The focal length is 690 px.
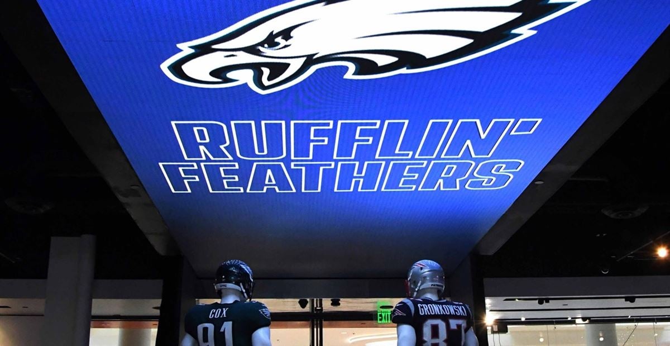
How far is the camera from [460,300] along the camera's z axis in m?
10.0

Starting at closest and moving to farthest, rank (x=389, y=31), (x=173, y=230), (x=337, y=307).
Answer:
(x=389, y=31)
(x=173, y=230)
(x=337, y=307)

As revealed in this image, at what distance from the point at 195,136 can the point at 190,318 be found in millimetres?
1916

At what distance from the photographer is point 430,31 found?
4.54 m

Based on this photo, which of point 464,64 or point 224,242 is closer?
point 464,64

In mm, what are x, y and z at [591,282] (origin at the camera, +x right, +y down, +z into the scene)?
(4409, 1881, 11891)

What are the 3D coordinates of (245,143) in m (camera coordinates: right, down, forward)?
(-0.78, -0.25, 6.02)

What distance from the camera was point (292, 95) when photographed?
525cm

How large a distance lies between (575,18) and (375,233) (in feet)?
15.2

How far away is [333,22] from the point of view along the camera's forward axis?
4.45m

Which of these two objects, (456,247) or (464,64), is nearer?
(464,64)

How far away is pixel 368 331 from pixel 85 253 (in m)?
5.61

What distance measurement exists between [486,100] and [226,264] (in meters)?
2.37

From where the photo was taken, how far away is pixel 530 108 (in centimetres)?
553

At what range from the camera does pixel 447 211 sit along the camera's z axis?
780cm

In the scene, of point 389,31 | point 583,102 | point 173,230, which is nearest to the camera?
point 389,31

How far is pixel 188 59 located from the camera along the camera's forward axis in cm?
477

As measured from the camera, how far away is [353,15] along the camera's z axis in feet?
14.5

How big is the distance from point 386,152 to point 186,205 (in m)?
2.47

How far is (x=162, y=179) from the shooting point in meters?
6.77

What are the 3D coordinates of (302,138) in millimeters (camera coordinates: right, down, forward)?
(-281, -297, 5945)

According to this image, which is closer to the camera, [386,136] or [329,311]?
[386,136]

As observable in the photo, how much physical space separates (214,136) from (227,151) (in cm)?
31
